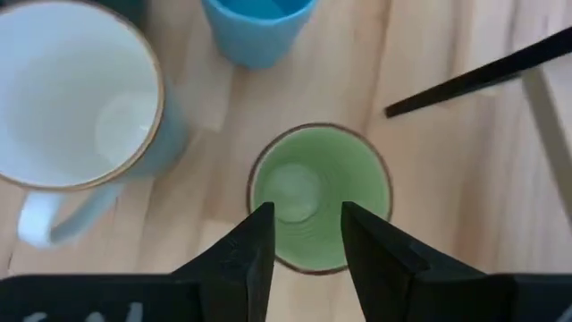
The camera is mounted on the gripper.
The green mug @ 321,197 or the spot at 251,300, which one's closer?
the spot at 251,300
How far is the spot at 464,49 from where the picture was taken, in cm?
~30.7 centimeters
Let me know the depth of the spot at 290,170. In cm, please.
~26.7 centimeters
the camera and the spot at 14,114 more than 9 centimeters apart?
yep
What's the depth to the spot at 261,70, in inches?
~10.8 inches
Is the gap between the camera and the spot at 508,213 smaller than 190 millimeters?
nope
